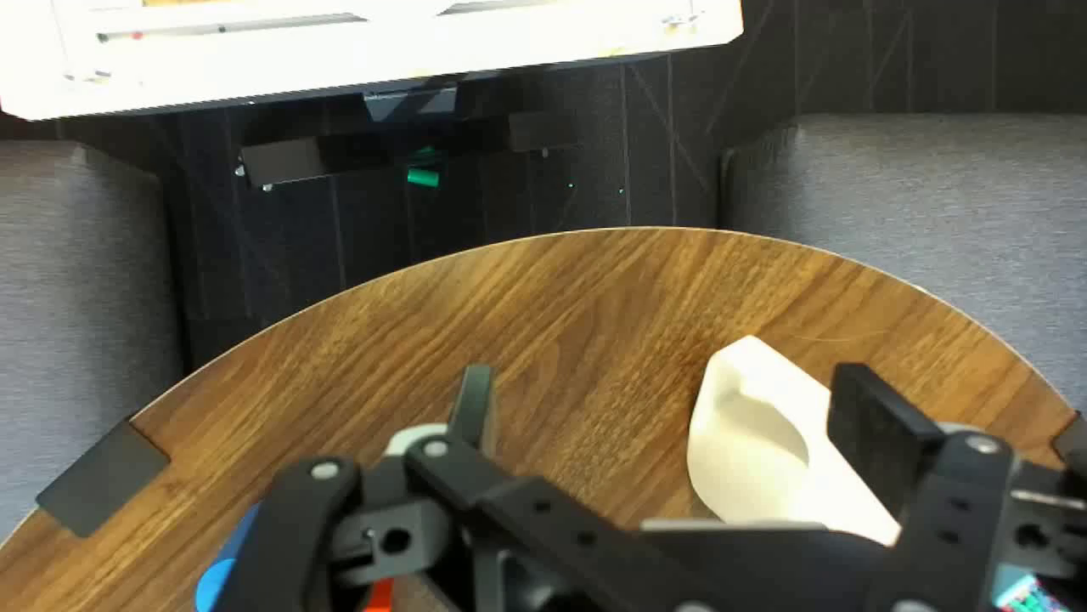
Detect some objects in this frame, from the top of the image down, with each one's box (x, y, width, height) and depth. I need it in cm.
1. gray upholstered chair: [721, 115, 366, 296]; 115.3 cm
2. gray upholstered chair: [0, 142, 182, 396]; 81.1 cm
3. green plastic object: [407, 168, 33, 20]; 134.2 cm

